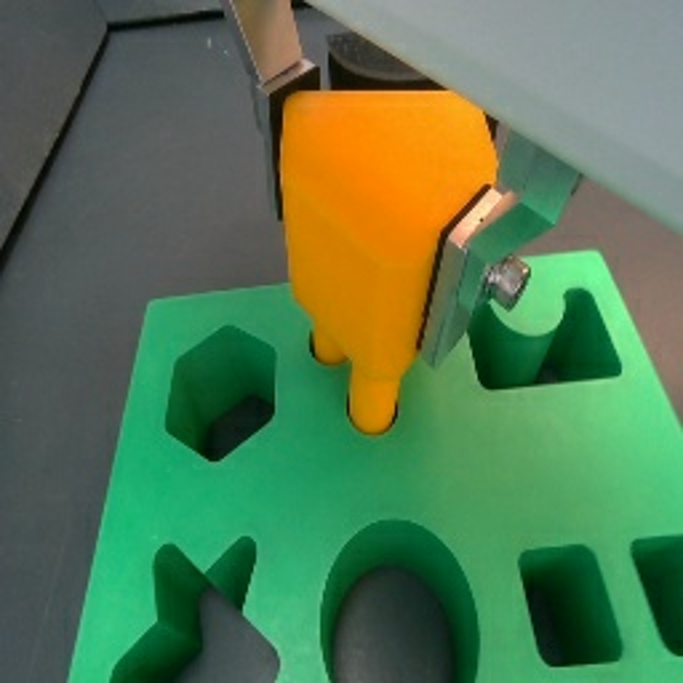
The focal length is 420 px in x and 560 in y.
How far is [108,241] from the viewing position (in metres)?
0.308

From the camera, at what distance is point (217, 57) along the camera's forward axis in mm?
425

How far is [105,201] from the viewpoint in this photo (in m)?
0.330

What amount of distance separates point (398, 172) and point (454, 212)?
0.018 metres

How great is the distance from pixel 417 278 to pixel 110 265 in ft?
0.854

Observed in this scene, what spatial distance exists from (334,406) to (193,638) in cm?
9.3

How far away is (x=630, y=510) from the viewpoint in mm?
149

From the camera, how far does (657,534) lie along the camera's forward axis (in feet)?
0.475

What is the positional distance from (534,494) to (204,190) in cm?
28.0

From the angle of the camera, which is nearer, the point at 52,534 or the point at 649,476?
the point at 649,476

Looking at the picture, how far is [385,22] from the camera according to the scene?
0.076 meters

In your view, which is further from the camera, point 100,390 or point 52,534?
point 100,390

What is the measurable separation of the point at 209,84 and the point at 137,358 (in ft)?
0.934

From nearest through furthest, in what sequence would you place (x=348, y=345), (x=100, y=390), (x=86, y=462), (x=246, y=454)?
(x=348, y=345), (x=246, y=454), (x=86, y=462), (x=100, y=390)

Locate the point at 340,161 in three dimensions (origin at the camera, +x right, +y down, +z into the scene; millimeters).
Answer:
(2, -39, 119)

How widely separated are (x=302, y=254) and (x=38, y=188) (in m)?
0.322

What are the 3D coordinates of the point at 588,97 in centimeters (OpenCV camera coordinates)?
(3.7, -2.7, 6.0)

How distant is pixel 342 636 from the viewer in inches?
7.10

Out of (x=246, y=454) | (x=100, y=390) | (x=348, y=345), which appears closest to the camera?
(x=348, y=345)

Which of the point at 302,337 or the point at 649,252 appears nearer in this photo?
the point at 302,337

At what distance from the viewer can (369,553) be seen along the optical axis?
174 mm

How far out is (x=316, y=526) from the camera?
0.507ft

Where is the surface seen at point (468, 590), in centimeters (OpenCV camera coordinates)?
(4.7, 6.5, 14.6)
